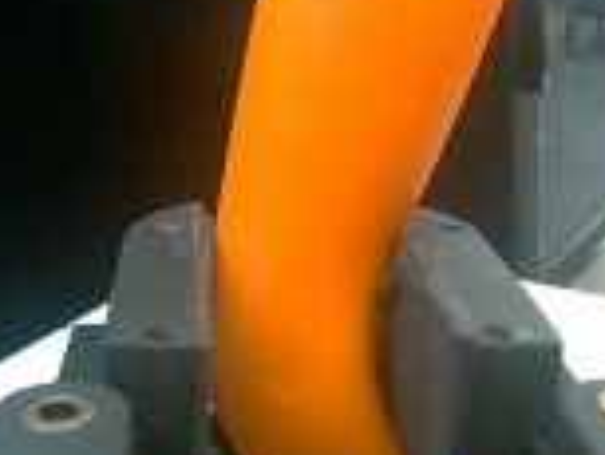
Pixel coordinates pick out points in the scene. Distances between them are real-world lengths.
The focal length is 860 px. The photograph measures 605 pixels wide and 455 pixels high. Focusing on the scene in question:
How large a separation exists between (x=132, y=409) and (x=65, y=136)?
132.9 centimetres

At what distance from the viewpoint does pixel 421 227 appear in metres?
0.10

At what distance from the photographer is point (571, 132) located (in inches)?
70.68

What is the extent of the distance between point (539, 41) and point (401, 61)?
60.71 inches

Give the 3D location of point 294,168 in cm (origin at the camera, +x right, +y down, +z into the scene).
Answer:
(-0.1, -0.6, 8.5)

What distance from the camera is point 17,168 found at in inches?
50.24

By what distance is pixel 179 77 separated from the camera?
4.902 feet

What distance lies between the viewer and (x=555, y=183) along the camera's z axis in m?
1.76

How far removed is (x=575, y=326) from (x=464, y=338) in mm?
479

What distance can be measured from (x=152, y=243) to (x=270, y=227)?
0.01m

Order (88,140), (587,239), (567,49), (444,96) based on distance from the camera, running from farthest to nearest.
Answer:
(587,239) > (567,49) > (88,140) > (444,96)

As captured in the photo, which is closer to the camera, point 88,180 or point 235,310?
point 235,310

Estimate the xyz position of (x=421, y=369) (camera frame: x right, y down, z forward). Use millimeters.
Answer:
(12, 14, 86)

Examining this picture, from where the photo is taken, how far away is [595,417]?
0.07 meters

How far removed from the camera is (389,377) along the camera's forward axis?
0.312 feet

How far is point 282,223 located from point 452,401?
24 mm

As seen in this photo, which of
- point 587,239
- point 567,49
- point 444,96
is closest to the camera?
point 444,96

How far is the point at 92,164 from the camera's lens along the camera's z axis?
1393 mm

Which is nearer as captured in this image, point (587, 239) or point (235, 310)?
point (235, 310)

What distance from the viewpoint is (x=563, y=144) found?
1.77 metres

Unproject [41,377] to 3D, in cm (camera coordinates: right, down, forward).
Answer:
(-15.9, 9.1, 50.7)
